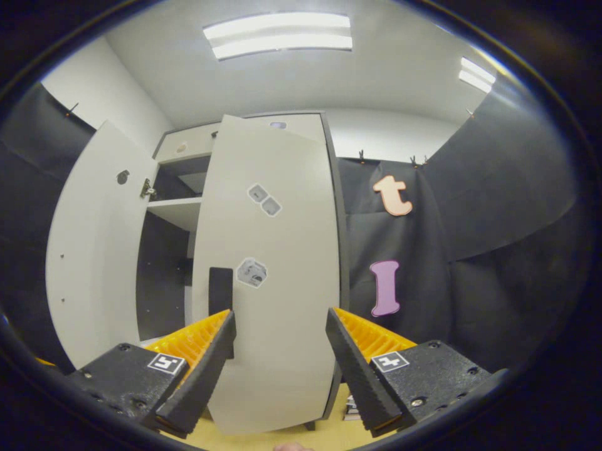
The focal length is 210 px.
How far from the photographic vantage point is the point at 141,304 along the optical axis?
36.7 centimetres

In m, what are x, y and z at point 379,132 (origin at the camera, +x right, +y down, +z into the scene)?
(0.817, -1.060, 1.729)

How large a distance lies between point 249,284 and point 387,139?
6.388 ft

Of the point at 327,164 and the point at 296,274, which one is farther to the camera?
the point at 327,164

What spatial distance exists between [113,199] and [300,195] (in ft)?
1.405

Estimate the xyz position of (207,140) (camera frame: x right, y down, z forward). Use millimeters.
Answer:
(-263, -283, 488)

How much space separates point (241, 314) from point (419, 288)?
859 millimetres

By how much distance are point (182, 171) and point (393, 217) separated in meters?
0.939

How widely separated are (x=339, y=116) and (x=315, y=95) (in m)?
0.372

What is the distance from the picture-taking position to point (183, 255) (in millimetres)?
633

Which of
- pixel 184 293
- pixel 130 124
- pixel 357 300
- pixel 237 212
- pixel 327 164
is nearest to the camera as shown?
pixel 237 212

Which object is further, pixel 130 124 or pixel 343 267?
pixel 130 124

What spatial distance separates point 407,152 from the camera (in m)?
1.564

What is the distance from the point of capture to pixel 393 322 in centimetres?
76.1

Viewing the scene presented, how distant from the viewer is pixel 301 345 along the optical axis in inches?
11.59

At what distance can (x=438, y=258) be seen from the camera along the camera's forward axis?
83.7 cm

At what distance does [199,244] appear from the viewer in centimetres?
31.0

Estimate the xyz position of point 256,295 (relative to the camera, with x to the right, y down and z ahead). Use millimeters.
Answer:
(-73, 134, 314)

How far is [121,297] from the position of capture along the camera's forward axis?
29.8 cm

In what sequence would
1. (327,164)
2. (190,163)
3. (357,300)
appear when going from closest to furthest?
(327,164) → (190,163) → (357,300)

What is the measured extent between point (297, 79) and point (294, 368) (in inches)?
89.18

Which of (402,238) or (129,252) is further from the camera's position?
(402,238)

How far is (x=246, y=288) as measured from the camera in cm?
31.4
